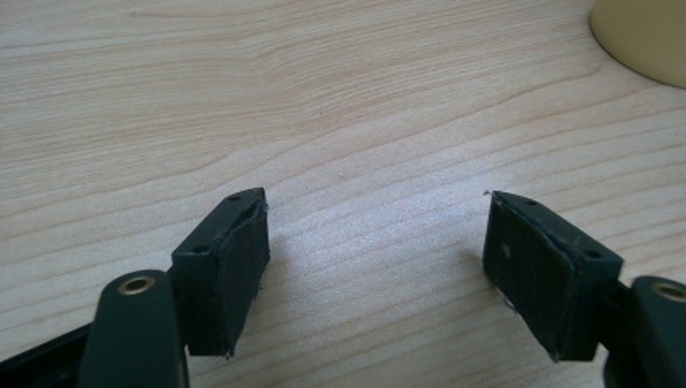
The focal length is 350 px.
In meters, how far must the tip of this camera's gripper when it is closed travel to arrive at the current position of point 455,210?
0.029

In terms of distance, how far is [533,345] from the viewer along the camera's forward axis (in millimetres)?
99

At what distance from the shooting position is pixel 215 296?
64mm

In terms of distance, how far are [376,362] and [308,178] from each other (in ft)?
0.205

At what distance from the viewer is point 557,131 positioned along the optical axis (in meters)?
0.137

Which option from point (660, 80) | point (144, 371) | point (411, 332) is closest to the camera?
point (144, 371)

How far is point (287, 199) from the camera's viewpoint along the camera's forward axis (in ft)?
0.393

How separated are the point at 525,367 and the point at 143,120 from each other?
153 mm

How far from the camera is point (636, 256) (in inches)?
4.39

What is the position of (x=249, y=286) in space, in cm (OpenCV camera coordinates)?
(-2.1, 2.1, 7.9)

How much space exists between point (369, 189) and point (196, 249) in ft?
0.228

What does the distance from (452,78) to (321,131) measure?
6.3 centimetres

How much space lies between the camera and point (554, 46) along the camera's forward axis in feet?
0.531

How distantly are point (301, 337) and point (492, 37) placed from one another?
6.05 inches

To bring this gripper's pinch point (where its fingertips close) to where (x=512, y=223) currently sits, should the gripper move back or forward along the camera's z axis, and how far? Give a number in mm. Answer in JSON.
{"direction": "back", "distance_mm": 36}

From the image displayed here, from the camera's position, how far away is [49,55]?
151 millimetres

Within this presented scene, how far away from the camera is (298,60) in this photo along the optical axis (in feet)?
0.499

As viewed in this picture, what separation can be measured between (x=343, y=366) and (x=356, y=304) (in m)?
0.017

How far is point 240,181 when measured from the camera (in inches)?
4.82

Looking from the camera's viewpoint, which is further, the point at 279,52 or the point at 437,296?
the point at 279,52

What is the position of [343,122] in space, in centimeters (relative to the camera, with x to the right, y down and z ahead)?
(0.0, -2.8, 13.6)

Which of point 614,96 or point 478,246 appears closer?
point 478,246

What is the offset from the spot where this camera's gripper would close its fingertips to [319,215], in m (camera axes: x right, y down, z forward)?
(-0.017, 0.000, 0.004)

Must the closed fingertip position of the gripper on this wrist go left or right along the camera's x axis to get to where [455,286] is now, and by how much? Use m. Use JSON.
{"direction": "right", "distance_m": 0.025}

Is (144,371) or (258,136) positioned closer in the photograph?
(144,371)

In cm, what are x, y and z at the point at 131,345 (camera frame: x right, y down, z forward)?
(-2.9, 2.1, 4.8)

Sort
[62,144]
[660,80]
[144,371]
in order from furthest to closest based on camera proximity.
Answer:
[660,80] > [62,144] > [144,371]
